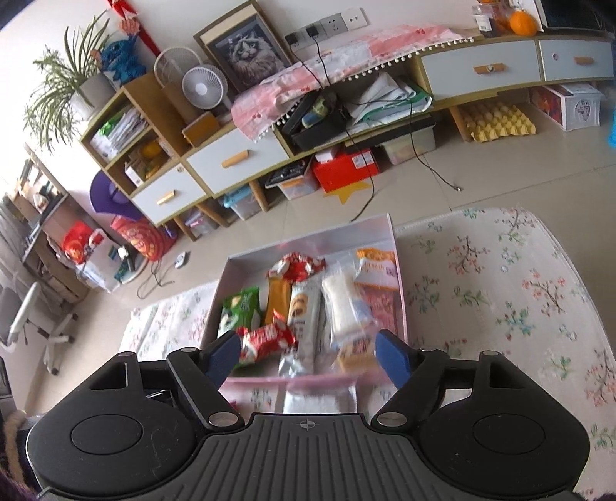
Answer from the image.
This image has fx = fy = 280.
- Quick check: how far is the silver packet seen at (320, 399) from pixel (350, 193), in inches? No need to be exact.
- 34 in
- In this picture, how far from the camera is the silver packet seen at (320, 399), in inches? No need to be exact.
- It's 10 in away.
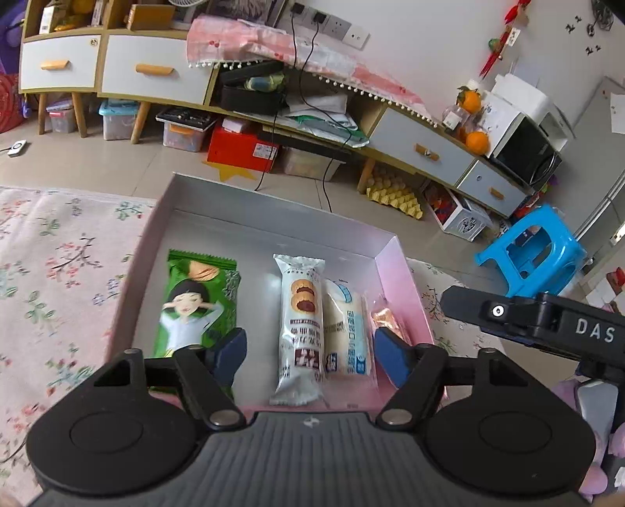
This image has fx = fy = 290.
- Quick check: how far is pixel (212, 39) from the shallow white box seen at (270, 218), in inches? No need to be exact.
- 27 in
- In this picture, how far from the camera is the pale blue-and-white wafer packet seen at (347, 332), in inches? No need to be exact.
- It's 9 in away.
